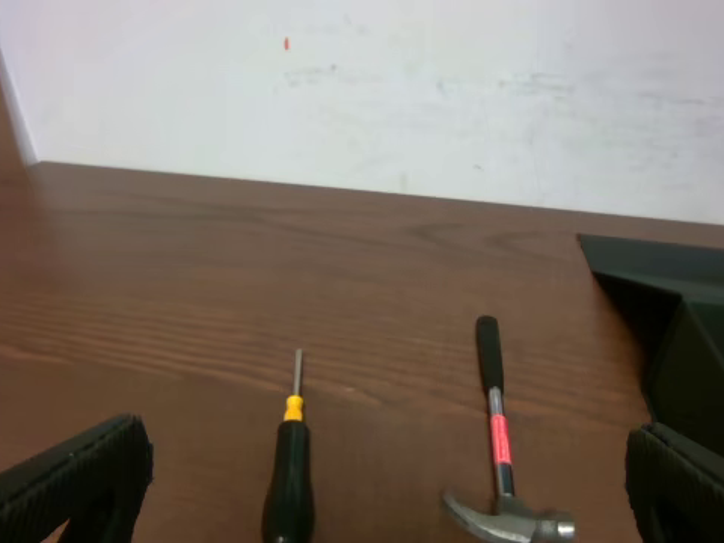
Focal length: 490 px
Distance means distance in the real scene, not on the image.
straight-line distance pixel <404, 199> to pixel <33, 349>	40.4 cm
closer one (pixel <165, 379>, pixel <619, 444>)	pixel <619, 444>
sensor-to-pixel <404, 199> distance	60.7 cm
